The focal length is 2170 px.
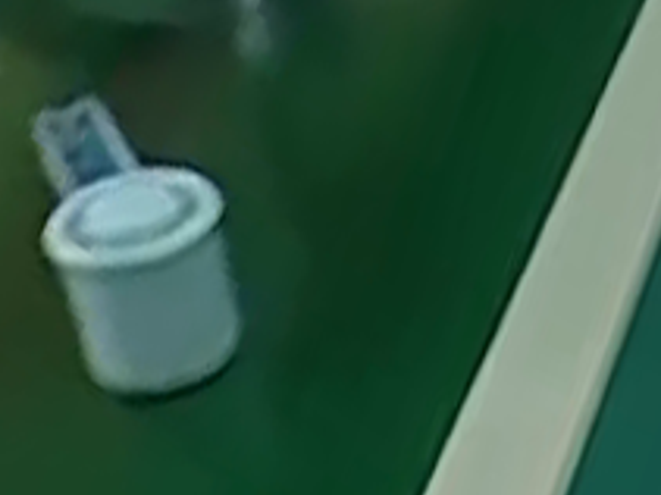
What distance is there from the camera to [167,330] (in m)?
0.74

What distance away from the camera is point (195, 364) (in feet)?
2.46

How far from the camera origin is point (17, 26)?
3.845 ft

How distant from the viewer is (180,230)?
0.73 metres

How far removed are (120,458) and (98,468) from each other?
0.049ft

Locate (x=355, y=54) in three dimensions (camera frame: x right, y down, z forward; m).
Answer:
(0.014, -0.104, 1.177)

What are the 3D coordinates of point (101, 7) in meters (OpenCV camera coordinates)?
(-0.120, -0.126, 1.149)

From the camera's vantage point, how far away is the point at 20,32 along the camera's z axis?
117.7 cm

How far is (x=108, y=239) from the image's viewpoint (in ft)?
2.42

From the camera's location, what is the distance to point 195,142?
1222mm

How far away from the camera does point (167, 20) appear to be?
112.6 centimetres

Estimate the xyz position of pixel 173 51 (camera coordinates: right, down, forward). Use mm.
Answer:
(-82, -103, 1151)

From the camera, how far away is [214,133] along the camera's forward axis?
3.976 ft
